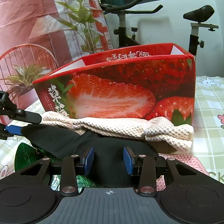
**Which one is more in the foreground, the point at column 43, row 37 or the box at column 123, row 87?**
Closer: the box at column 123, row 87

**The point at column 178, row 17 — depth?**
It's about 830 millimeters away.

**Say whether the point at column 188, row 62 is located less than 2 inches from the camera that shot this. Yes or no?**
No.

